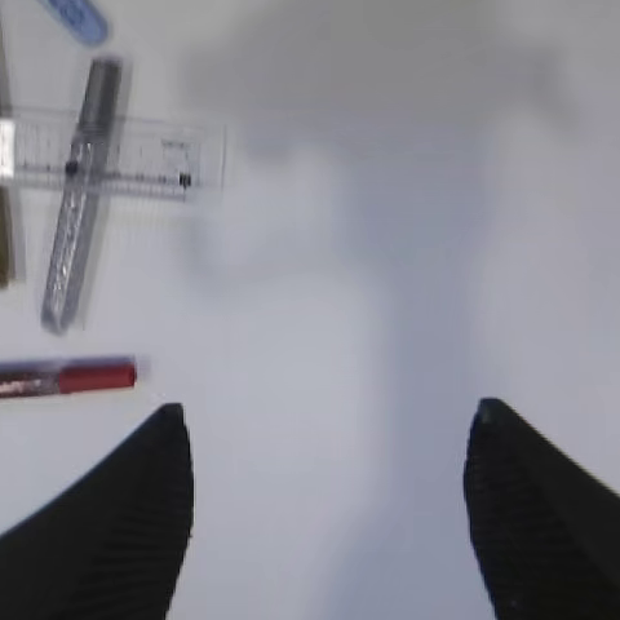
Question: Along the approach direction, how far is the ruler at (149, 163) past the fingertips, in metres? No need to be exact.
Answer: 0.20 m

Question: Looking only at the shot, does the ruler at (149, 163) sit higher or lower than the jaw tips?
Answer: higher

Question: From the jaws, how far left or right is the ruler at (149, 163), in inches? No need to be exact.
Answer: 3 in left

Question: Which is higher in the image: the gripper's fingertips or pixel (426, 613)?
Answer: the gripper's fingertips

